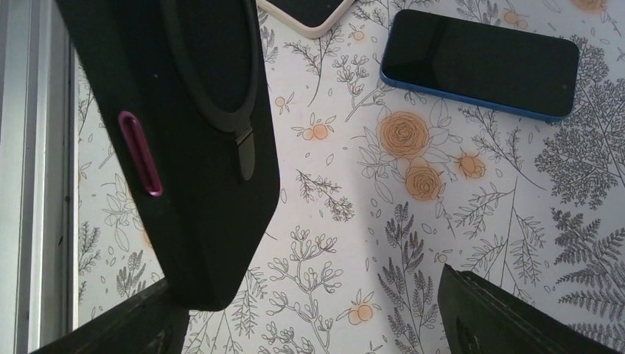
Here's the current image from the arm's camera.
the blue-edged phone longest visible dimension: 15 cm
foreground pick, the black phone case at (170,53) vs the blue-edged phone: the black phone case
